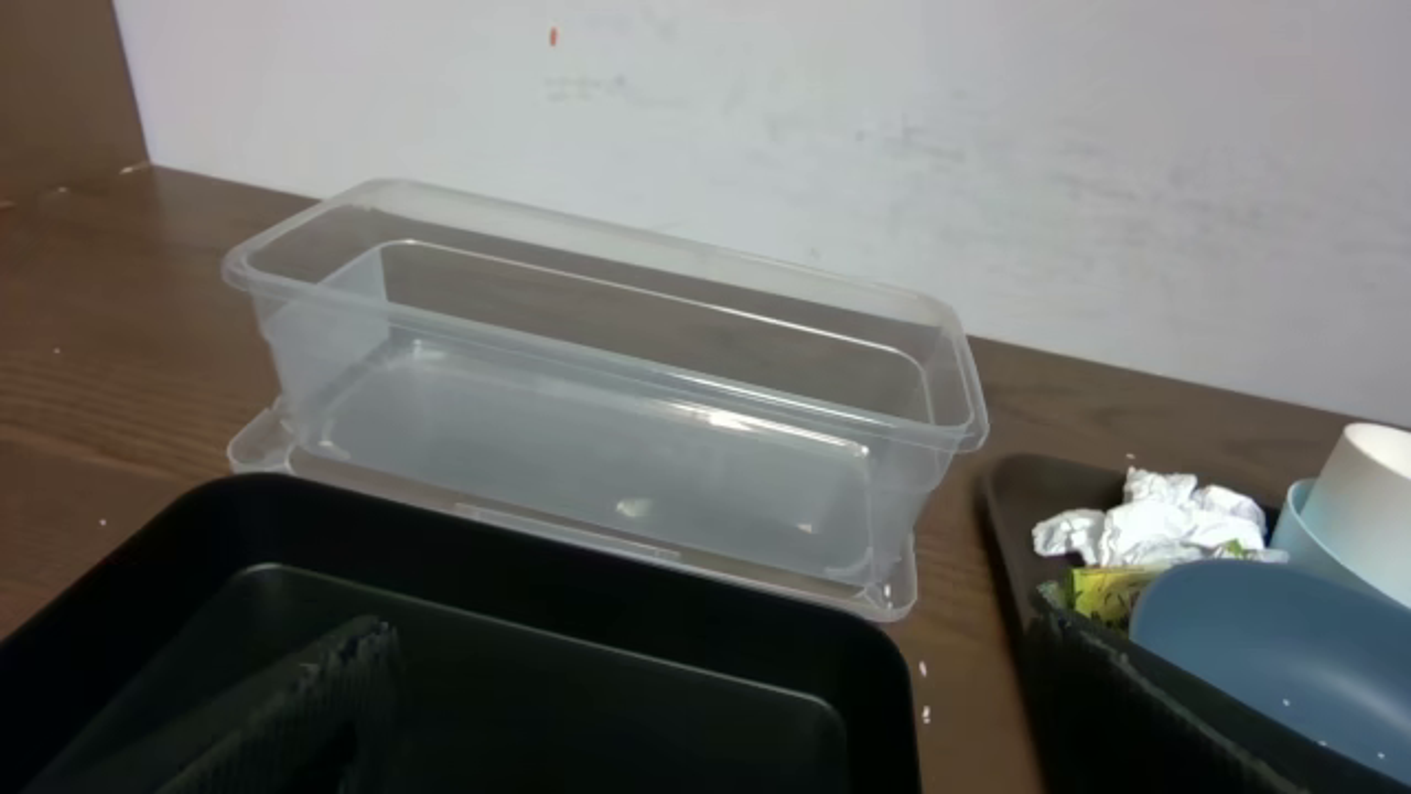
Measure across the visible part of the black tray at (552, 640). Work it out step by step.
Physical span ≈ 26.8 cm
Opposite edges: (16, 632), (878, 632)
Span in pixels = 878 - 16 = 862 px
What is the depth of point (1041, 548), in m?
0.373
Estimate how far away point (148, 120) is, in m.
0.603
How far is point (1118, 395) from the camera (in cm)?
56.6
